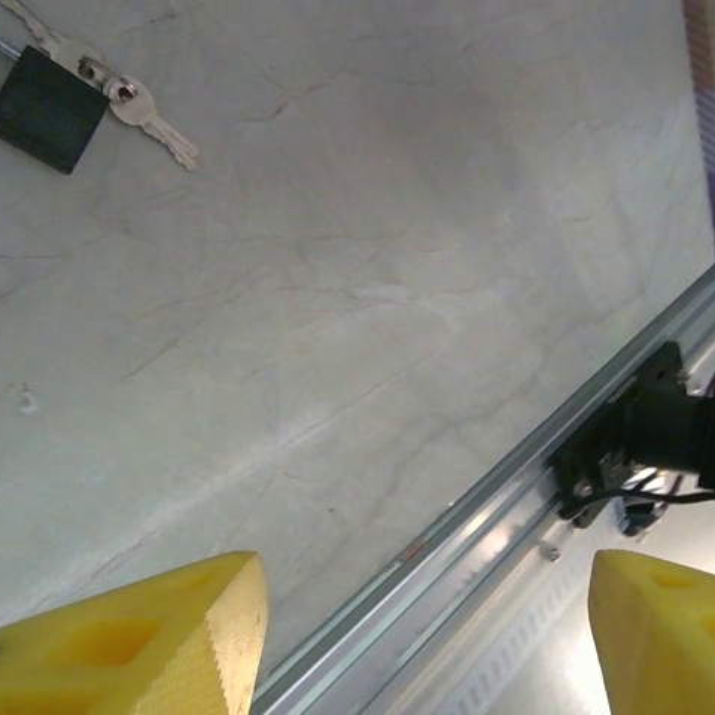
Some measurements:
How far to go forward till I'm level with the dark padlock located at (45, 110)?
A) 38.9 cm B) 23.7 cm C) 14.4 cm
C
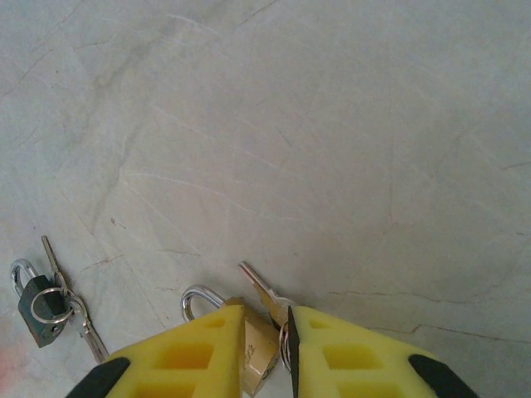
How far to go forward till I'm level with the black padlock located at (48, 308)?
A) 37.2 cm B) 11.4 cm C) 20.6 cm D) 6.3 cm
D
